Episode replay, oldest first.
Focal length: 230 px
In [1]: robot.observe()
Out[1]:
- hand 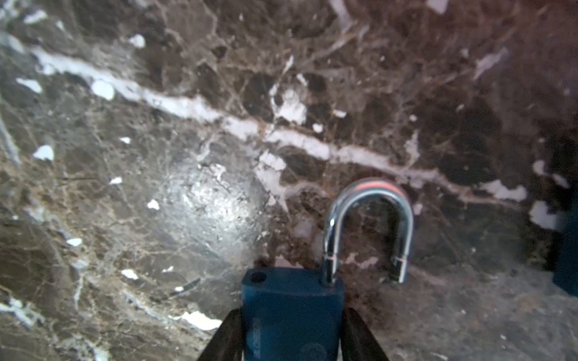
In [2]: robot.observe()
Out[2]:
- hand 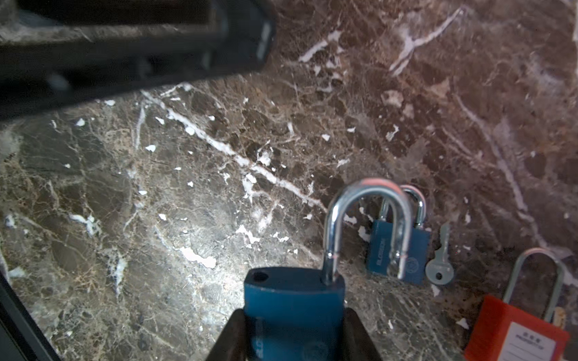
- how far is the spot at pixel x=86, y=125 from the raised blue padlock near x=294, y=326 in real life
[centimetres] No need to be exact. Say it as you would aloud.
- Twenty-three centimetres.
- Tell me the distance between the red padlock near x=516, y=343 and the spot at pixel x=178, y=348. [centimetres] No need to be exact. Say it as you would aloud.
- Twenty-three centimetres.
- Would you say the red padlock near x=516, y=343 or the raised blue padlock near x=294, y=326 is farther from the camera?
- The red padlock.
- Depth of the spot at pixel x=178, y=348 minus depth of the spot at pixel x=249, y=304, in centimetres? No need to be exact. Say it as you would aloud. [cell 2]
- Nine centimetres.
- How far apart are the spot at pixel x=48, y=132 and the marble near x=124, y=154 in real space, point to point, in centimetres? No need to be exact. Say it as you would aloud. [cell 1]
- Three centimetres.
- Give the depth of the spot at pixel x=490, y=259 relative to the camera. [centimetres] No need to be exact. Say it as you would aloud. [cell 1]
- Eight centimetres.
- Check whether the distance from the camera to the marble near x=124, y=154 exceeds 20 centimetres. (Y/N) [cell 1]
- N.
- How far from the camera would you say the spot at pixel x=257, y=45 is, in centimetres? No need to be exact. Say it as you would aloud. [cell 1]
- Eight centimetres.
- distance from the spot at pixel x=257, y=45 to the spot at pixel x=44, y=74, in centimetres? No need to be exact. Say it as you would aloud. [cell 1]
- Eight centimetres.
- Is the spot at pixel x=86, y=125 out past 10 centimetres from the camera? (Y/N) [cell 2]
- Y.
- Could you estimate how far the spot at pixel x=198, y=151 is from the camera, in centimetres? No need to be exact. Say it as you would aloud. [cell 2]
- Nineteen centimetres.
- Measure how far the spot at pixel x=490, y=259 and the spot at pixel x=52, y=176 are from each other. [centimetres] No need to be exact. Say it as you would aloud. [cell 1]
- Seventeen centimetres.
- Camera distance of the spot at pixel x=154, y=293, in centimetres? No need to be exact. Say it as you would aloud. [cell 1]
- Ten centimetres.
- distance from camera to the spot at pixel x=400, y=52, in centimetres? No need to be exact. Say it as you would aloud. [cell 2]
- Eighteen centimetres.
